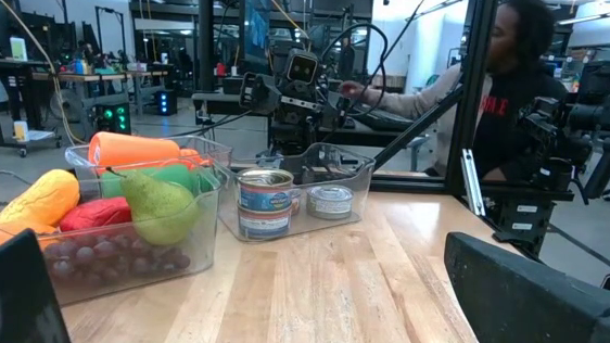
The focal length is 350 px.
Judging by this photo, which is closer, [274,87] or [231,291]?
[231,291]

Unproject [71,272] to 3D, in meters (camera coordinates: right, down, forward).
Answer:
(-0.238, 0.103, 0.354)

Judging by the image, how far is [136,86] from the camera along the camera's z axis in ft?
15.492

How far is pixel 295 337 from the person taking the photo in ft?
1.098

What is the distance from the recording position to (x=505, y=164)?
89.7cm

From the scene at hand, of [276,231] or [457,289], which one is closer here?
[457,289]

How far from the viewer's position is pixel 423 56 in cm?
414.6

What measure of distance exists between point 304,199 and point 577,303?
503 millimetres

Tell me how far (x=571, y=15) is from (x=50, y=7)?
251.16 inches

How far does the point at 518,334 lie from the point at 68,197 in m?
0.489

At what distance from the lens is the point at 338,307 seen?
0.380m

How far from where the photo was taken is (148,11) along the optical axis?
474.8 cm

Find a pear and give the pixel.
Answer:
[162,207]

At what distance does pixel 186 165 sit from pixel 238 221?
0.455 feet

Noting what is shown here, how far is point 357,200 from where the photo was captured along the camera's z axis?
23.78 inches

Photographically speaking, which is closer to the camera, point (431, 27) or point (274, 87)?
point (274, 87)

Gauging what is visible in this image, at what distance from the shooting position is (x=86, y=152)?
582 millimetres

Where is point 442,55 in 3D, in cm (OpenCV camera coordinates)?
(158.6, -133.3, 406.3)
